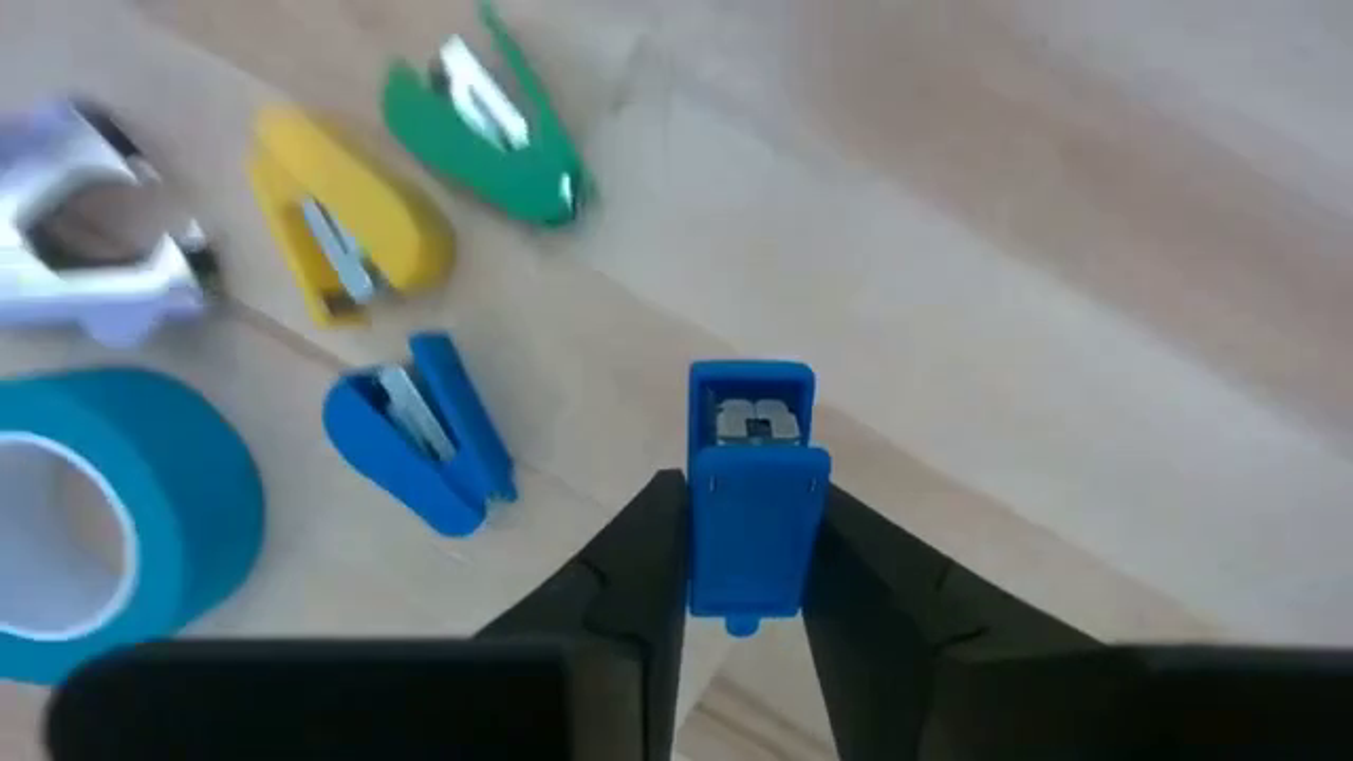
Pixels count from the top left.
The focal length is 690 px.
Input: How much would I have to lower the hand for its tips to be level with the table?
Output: 4 cm
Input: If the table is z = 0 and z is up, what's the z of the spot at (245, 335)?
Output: 0 cm
